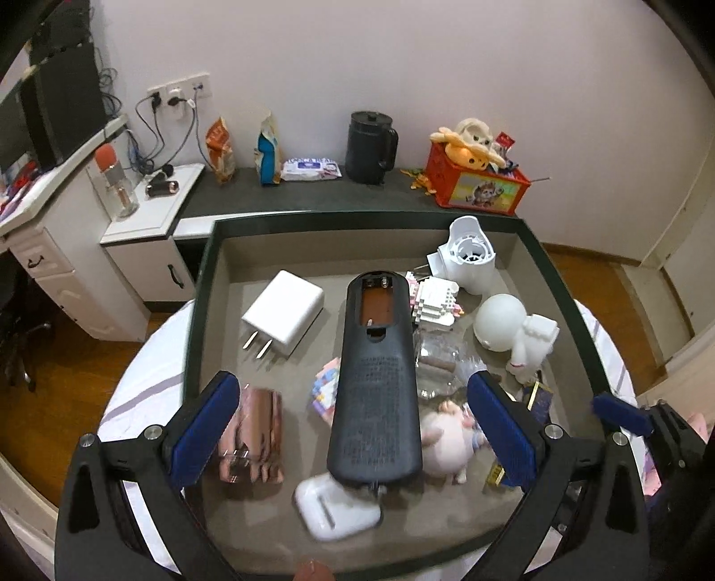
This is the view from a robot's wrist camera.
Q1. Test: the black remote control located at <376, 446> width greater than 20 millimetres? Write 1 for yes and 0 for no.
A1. 1

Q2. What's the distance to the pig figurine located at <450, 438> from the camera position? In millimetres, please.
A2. Roughly 124 millimetres from the viewpoint.

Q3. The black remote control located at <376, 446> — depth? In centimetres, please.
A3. Approximately 12 centimetres.

